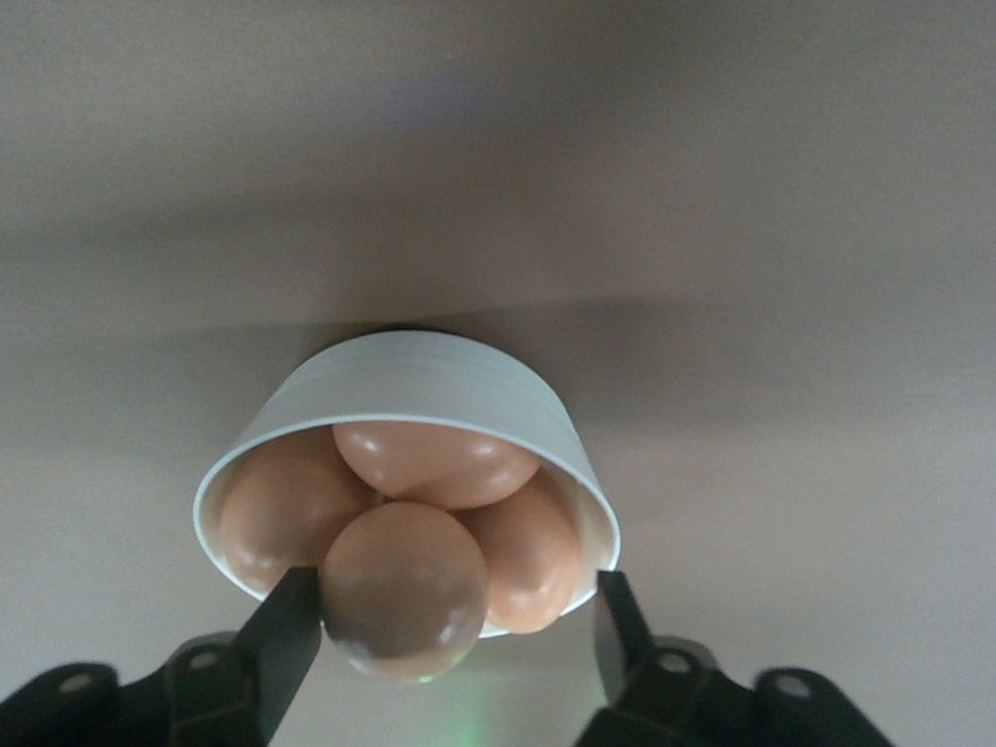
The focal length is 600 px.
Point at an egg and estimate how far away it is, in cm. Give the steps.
Location: (447, 467)
Edges: (338, 446), (525, 483)
Apparent size = √((525 − 338)² + (483 − 446)²) = 191 px
True size ≈ 5.1 cm
Distance from the camera = focal length × true size / apparent size = 600 × 5.1 / 191 = 16.0 cm
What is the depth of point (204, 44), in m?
0.124
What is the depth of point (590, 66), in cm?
12.8
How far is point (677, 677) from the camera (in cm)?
10.6
